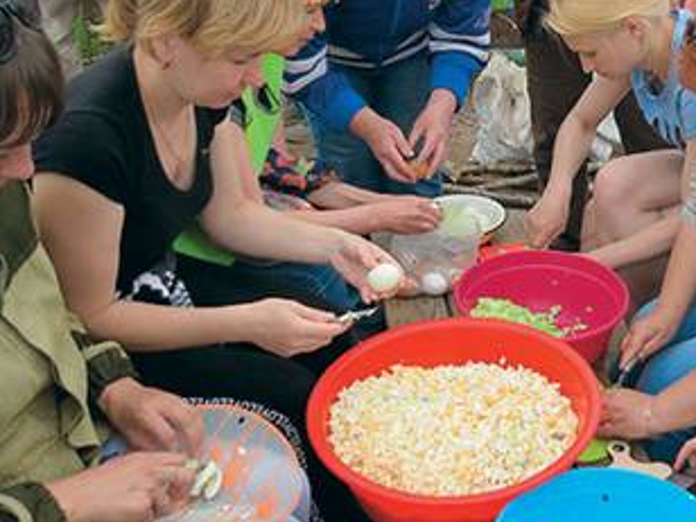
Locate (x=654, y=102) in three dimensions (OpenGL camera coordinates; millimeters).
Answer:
(851, 439, -2538)

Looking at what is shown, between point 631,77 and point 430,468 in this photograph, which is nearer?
point 430,468

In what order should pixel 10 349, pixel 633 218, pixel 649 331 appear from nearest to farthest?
pixel 10 349, pixel 649 331, pixel 633 218

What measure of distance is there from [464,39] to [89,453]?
6.17 feet

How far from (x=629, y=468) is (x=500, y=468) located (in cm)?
23

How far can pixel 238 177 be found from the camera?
246cm

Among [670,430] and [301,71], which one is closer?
[670,430]

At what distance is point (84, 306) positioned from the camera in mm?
2017

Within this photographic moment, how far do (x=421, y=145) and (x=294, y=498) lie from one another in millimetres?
1481

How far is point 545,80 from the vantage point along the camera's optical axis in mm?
3360

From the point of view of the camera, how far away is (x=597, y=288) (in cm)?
233

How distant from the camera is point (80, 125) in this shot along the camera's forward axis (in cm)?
189

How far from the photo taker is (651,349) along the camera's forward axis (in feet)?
7.56

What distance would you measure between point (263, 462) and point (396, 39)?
164 centimetres

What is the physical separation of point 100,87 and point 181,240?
0.64 m

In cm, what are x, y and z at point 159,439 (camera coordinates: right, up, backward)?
(-35, -33, -187)

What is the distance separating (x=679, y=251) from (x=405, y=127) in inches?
46.5

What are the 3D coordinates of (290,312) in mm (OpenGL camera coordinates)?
(-113, -104, -1974)

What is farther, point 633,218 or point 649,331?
point 633,218

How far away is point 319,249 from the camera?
2435mm

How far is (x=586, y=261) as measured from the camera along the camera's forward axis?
7.69 feet

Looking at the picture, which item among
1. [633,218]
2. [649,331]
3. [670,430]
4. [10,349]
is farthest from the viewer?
[633,218]

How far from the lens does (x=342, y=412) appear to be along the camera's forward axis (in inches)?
75.8
